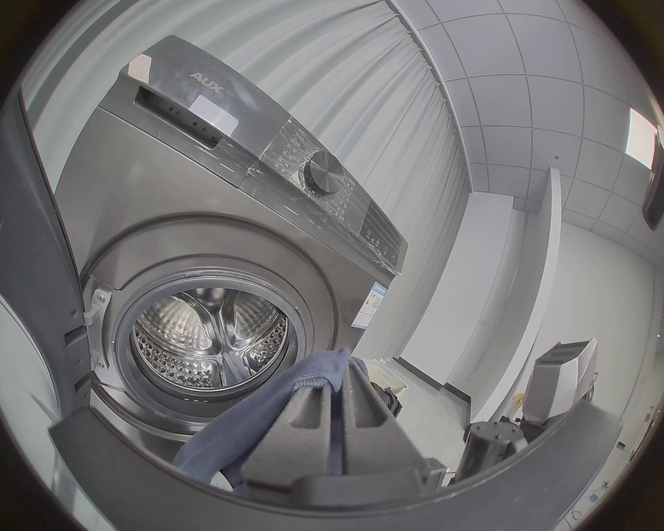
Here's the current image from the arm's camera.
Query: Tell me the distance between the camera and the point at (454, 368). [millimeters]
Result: 1798 millimeters
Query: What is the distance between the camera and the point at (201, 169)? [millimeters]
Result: 153 millimeters
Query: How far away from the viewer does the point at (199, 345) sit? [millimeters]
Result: 455 millimeters
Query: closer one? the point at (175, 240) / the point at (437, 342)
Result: the point at (175, 240)
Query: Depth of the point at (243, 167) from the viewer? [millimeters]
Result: 176 millimeters
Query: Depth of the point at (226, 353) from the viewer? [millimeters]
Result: 518 millimeters
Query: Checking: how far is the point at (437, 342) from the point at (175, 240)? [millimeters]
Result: 2596 millimeters
